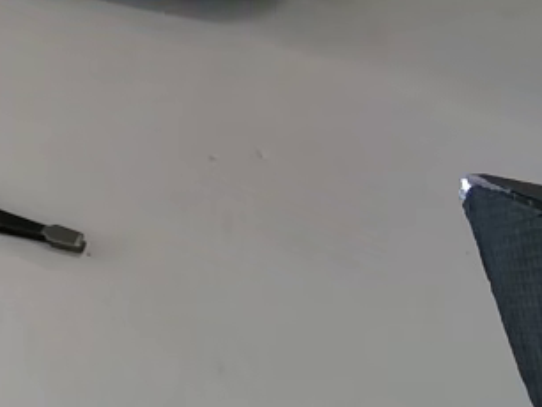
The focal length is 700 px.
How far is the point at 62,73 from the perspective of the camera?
0.876 feet

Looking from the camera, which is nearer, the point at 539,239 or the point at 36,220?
the point at 539,239

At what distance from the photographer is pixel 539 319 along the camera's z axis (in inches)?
3.53

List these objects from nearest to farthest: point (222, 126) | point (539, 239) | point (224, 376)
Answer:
point (539, 239) < point (224, 376) < point (222, 126)

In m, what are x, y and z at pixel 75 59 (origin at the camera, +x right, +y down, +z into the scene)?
(-0.079, -0.058, 0.273)

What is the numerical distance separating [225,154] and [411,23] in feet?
0.38

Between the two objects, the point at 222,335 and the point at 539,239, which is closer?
the point at 539,239

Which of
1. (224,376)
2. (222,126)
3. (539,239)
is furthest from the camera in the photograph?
(222,126)

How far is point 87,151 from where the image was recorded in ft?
0.81

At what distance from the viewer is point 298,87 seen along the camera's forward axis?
0.919 ft

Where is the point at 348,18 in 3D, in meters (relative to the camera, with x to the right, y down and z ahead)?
(0.033, -0.081, 0.310)

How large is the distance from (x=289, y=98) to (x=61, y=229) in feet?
0.34

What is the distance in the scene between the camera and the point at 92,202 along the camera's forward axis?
0.23 meters

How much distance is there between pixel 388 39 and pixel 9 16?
0.537 ft

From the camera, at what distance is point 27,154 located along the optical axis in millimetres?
242

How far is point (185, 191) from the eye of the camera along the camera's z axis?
0.24 m

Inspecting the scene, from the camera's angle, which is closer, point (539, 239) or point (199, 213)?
point (539, 239)

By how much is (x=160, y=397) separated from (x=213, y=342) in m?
0.02

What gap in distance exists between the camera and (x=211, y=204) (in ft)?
0.79

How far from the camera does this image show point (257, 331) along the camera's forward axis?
21.7 cm

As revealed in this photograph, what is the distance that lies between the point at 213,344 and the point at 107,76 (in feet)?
0.39

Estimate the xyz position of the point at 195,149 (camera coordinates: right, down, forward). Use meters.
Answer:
(-0.028, -0.020, 0.255)

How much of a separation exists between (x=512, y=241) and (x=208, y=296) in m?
0.14
